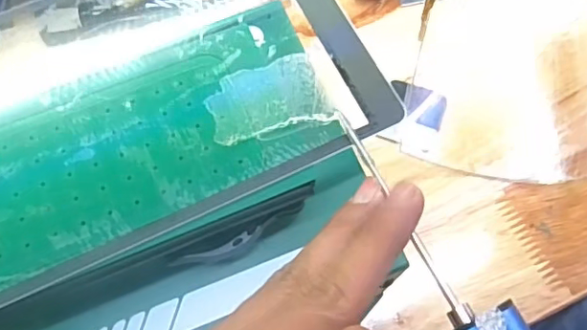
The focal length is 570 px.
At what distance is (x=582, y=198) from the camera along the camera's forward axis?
0.35 m

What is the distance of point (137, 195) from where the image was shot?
211 millimetres

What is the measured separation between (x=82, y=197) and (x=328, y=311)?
10.2cm

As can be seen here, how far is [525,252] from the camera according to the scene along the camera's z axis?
13.44 inches

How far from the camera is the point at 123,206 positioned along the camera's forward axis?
0.685 feet

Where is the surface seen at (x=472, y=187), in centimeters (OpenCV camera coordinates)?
(11.0, 1.3, 35.6)

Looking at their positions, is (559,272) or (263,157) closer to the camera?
(263,157)

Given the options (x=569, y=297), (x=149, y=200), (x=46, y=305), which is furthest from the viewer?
(x=569, y=297)

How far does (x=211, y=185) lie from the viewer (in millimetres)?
211

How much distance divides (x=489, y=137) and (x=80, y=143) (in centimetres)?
25.1

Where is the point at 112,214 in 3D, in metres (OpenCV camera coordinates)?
(-0.066, 0.018, 0.208)

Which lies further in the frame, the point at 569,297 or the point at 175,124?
the point at 569,297

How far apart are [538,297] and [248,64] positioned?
8.73 inches

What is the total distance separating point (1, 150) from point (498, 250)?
0.888 ft

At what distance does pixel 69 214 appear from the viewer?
0.21 meters

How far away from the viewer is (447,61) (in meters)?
0.38

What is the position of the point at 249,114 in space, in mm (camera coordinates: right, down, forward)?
(-18, -20, 222)

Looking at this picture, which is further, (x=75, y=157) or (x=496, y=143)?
(x=496, y=143)

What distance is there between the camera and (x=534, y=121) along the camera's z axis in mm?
358

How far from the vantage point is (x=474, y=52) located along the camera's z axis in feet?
1.25

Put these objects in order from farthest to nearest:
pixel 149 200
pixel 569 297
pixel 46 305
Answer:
pixel 569 297 > pixel 46 305 > pixel 149 200

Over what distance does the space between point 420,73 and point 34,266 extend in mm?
264
